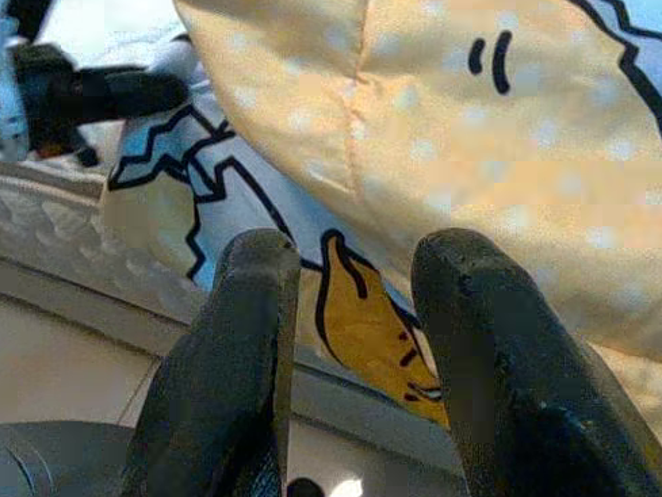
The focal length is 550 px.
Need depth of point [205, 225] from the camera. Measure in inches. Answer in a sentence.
The distance from the camera to point [205, 225] is 14.7 inches.

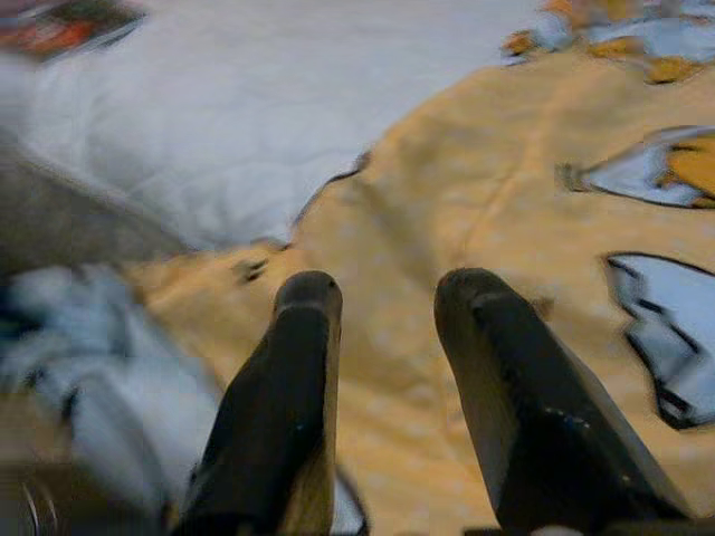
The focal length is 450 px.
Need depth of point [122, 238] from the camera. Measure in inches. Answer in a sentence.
The distance from the camera to point [122, 238] is 20.7 inches.

